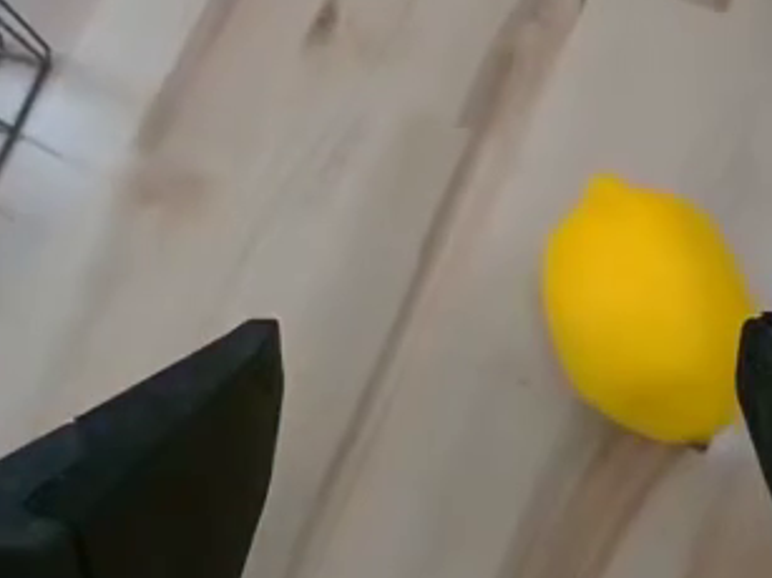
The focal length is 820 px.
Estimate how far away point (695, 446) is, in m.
0.20
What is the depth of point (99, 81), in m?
0.30
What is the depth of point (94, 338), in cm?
27.1
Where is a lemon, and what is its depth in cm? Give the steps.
Position in the image: (645, 310)
Opposite edges: (623, 428), (663, 193)
Size in pixels = sqrt((663 - 623)^2 + (428 - 193)^2) = 238 px
True size: about 5.8 cm
Depth = focal length * true size / size in pixels = 820 * 5.8 / 238 = 20.0 cm
